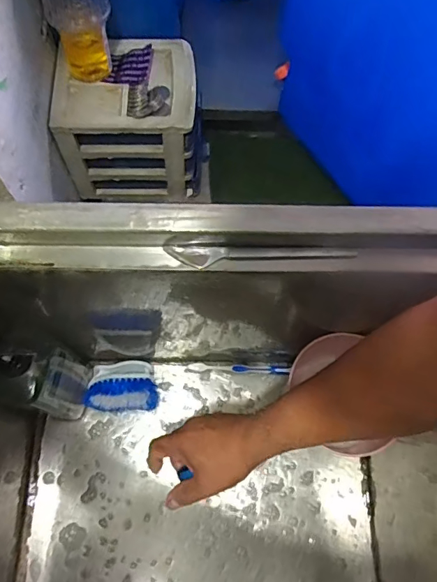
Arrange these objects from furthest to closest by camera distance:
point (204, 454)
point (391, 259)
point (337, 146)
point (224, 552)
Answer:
point (224, 552) → point (337, 146) → point (204, 454) → point (391, 259)

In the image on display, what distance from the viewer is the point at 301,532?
27.13 inches

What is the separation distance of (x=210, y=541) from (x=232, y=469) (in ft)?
0.980

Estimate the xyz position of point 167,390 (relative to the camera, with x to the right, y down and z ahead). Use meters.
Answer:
(-0.085, 0.164, 0.750)

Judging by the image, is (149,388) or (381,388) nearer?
(381,388)

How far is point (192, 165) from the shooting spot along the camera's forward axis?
60.5 centimetres

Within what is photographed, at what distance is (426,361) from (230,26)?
0.687 meters

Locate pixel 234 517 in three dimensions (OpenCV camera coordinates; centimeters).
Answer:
(2.5, 34.5, 69.2)

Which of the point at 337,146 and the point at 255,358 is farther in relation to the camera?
the point at 255,358

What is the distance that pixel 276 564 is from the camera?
0.675 m

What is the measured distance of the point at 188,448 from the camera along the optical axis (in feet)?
1.574

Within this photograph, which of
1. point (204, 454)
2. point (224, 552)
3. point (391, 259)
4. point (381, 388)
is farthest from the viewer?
point (224, 552)

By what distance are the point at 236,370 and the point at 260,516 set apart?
22.4cm

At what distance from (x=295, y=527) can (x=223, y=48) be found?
796mm

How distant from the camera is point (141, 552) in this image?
0.674 m

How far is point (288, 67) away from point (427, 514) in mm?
721

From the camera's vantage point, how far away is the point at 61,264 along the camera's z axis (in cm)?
39.6

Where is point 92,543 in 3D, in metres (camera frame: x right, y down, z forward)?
(-0.187, 0.375, 0.673)

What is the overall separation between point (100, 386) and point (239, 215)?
431 millimetres

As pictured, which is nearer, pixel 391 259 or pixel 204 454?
pixel 391 259

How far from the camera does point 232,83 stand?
2.621ft

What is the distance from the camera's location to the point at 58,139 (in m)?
0.550

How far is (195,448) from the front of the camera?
1.562 ft
